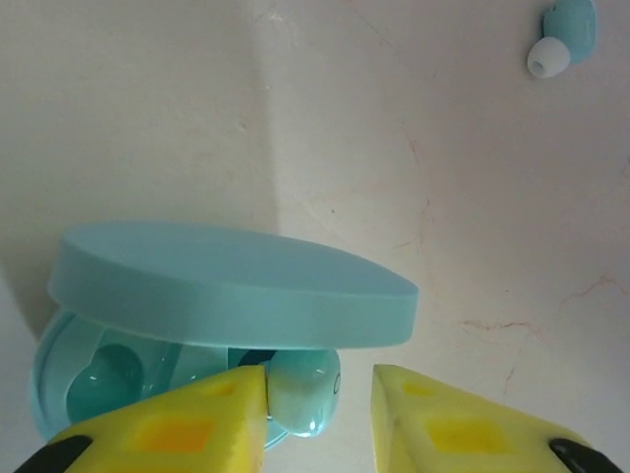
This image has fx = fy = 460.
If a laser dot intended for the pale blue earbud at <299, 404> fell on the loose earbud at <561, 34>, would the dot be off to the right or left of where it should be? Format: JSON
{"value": "right"}
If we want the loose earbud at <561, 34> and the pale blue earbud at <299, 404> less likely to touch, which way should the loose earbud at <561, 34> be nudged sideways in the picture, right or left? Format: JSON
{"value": "right"}
